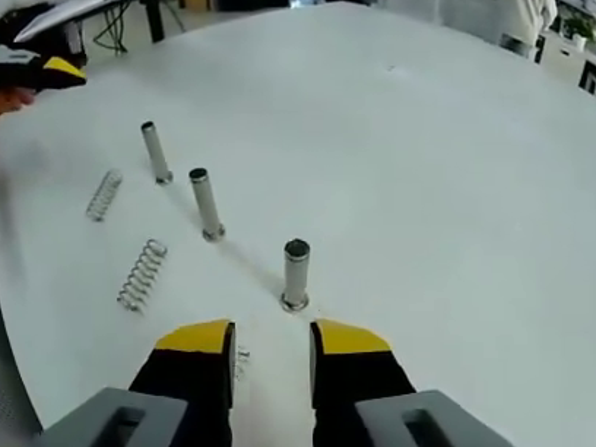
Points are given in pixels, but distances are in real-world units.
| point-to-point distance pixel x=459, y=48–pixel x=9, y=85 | 0.885 m |
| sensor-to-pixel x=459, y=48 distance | 0.624 m |
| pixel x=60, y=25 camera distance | 0.348 m |
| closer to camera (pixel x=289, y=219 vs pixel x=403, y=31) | pixel x=289, y=219 |
